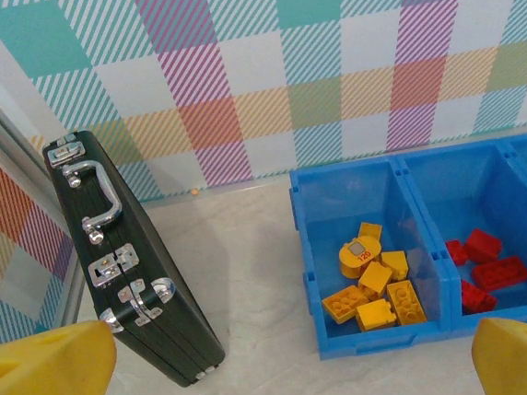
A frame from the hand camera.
- If the gripper's lateral error is its position minus the orange-yellow brick at [341, 305]'s, with leftward positive in the camera view, is that error positive or negative?
- positive
- Judging by the camera image, is 'the gripper is not to the left of the orange-yellow brick at [341, 305]' false or true?
- false
